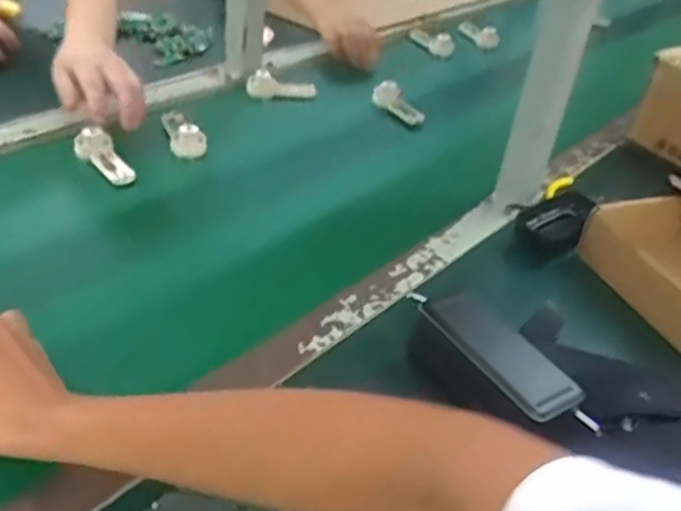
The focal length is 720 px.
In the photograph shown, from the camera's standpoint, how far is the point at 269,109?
94.0 centimetres

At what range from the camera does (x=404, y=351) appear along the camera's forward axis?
583mm

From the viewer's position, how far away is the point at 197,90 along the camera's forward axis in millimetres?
932

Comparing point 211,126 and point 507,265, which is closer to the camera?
point 507,265

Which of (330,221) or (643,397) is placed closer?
(643,397)

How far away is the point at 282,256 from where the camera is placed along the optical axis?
0.69 metres

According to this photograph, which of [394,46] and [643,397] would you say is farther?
[394,46]

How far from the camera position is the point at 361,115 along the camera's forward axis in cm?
94.2

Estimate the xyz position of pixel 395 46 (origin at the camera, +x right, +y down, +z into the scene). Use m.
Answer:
(0.092, -0.349, 1.209)

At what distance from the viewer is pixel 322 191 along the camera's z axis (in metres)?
0.75

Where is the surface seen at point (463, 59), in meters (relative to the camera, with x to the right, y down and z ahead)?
(0.197, -0.315, 1.162)

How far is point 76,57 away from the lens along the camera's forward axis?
0.78m

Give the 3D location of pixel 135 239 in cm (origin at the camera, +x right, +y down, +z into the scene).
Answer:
(-19.7, -1.5, 69.4)

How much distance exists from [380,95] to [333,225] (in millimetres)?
317

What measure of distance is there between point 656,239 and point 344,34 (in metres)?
0.51

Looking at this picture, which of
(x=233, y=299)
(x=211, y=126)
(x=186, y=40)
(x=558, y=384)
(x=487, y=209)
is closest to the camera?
(x=558, y=384)

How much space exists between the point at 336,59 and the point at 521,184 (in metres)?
0.43

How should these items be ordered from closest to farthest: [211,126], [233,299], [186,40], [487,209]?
[233,299], [487,209], [211,126], [186,40]

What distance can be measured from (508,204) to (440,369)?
29.4 centimetres

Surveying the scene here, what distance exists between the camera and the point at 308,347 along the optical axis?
573mm

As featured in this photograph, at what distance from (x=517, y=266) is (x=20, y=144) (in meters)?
0.53

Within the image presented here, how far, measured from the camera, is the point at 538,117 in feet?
2.37
